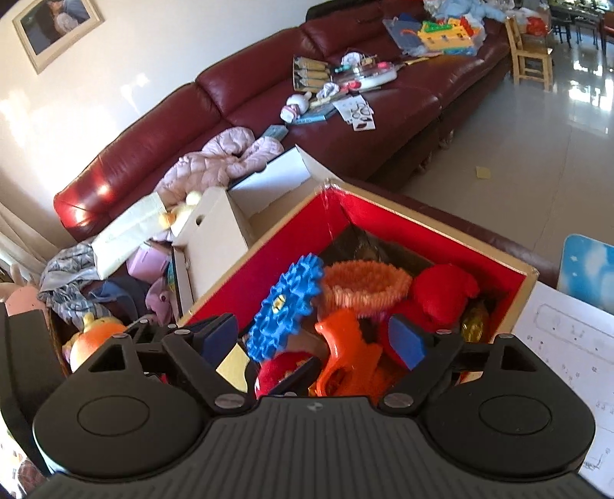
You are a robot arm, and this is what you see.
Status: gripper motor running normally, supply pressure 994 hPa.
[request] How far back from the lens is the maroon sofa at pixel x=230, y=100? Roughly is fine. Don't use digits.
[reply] one thousand two hundred sixty millimetres
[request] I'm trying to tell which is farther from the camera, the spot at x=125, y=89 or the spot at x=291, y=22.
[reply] the spot at x=291, y=22
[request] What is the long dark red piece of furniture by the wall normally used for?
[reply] It is normally used for sitting or lounging on.
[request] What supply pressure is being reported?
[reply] The reported supply pressure is 994 hPa.
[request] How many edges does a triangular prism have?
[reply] A triangular prism has nine edges.
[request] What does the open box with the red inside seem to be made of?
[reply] Cardboard
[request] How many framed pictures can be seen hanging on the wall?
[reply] There is one framed picture on the wall.
